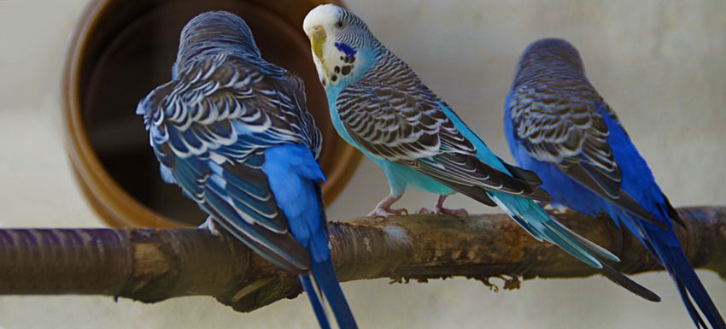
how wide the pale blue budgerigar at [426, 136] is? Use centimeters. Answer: 5.1
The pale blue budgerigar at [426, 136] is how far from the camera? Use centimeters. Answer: 40.0
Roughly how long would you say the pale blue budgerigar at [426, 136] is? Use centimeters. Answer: 17.5
